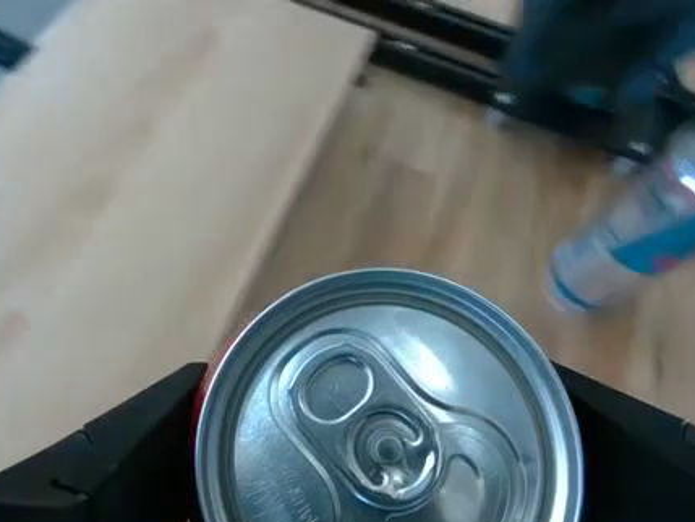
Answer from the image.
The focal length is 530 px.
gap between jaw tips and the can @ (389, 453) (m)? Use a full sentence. The can @ (389, 453) lies roughly 0.029 meters from the fingertips.
